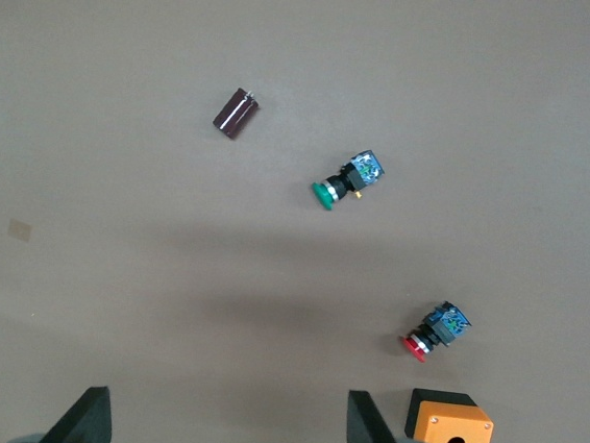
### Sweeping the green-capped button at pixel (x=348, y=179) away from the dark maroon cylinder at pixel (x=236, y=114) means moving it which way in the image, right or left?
right

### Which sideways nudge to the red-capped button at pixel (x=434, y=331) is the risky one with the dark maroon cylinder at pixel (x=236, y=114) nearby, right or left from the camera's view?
left

